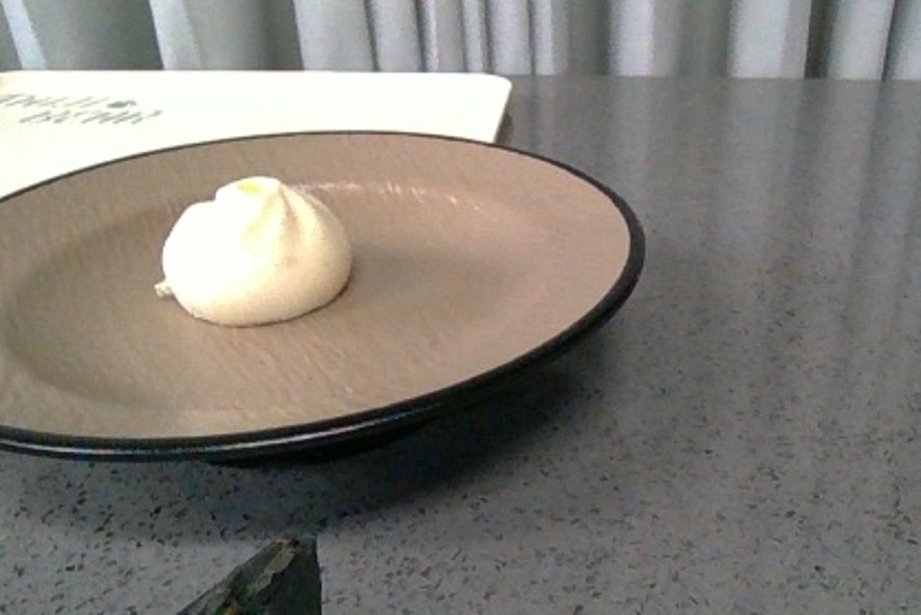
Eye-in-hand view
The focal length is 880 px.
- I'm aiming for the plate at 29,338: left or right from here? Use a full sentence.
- Measured against the claw, the plate at 29,338 lies left.
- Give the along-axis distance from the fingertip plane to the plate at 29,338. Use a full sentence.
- Looking down the gripper's axis, the fingertips are behind the plate at 29,338 by 5.9 inches.
